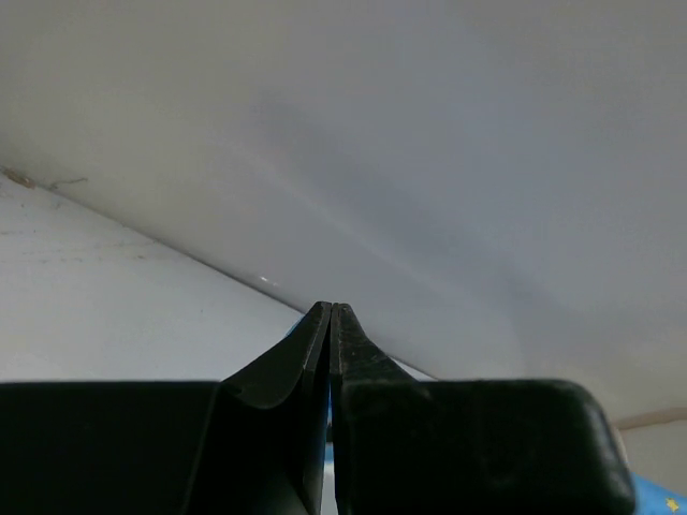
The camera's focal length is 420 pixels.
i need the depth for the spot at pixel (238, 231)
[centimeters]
about 48.4 centimetres
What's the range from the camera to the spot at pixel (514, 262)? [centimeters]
about 47.9 centimetres
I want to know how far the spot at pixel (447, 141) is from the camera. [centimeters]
about 35.6 centimetres
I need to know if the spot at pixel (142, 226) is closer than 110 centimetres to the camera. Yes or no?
yes
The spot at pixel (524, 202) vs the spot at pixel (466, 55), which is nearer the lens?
the spot at pixel (466, 55)
